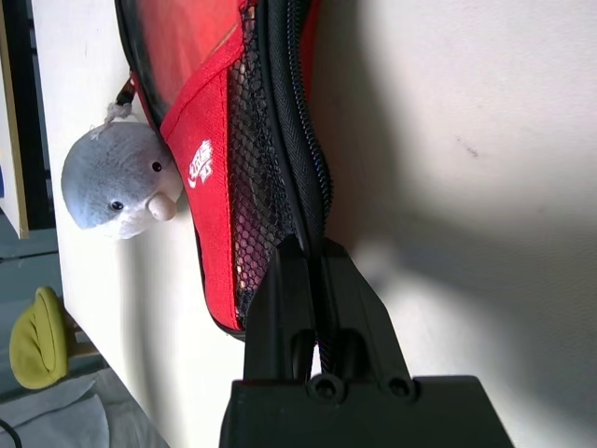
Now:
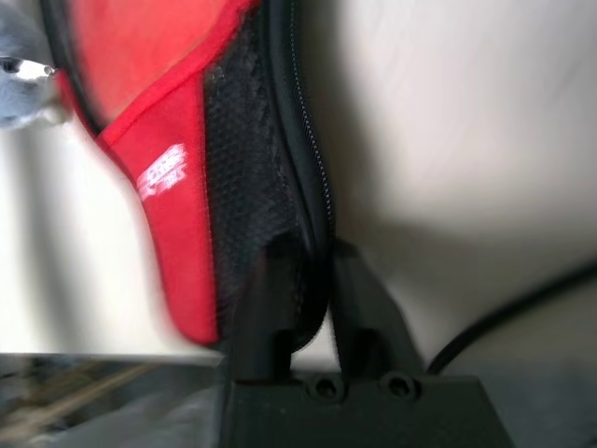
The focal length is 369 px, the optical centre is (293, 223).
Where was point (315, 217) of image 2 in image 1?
moved
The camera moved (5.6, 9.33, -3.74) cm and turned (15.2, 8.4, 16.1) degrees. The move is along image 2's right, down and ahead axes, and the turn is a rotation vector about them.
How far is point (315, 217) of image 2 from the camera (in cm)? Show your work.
Same point in image 1: it moved, so can't triangulate
Estimated depth ≈ 12.0 cm
